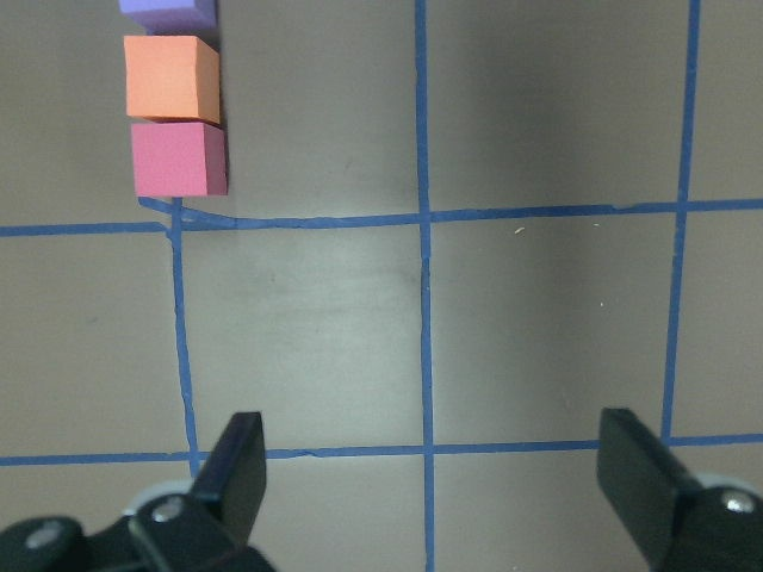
**Question:** how wide is the orange block, more than 4.6 in?
**Answer:** no

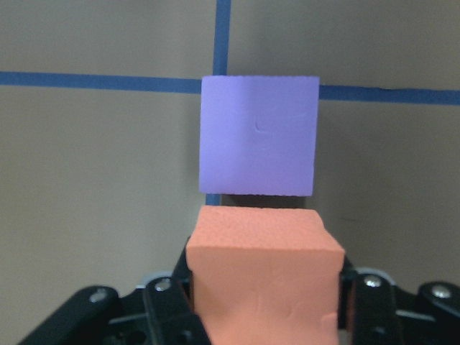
**Question:** how wide is the purple block located at column 257, row 133, more than 4 in?
**Answer:** no

